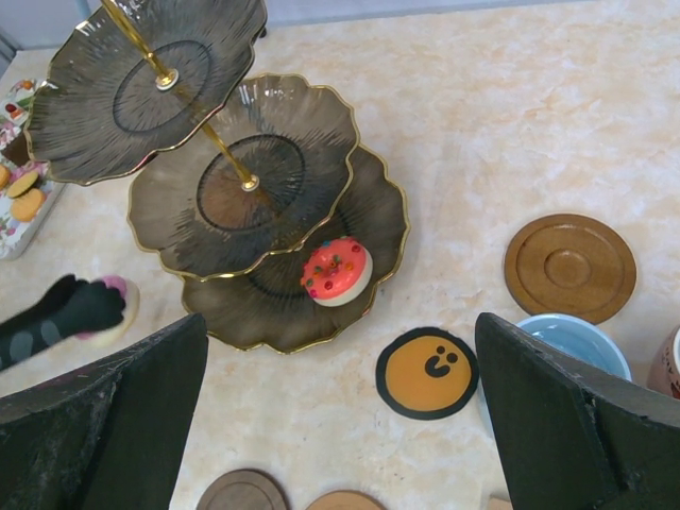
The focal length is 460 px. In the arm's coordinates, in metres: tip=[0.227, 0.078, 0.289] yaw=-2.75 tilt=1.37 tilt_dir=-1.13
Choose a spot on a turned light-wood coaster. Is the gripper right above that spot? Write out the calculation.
Turned light-wood coaster: at (570, 270)
Spot straight below the gripper: (423, 436)
Error right in the picture ≈ 0.143 m
Error up in the picture ≈ 0.136 m
Picture right, in the arm's axes = (cos(yaw), sin(yaw)) = (cos(-2.75), sin(-2.75)) = (-0.924, -0.382)
Picture up, in the arm's axes = (-sin(yaw), cos(yaw)) = (0.382, -0.924)
Move = error right × picture right + error up × picture up = 0.143 × (-0.924, -0.382) + 0.136 × (0.382, -0.924) = (-0.080, -0.180) m
Target = tip + move = (0.227, 0.078) + (-0.080, -0.180) = (0.147, -0.102) m
Length of the move = √((-0.080)² + (-0.180)²) = 0.197 m
Lined up (within 0.02 m)? 0.197 ≥ 0.02, so no
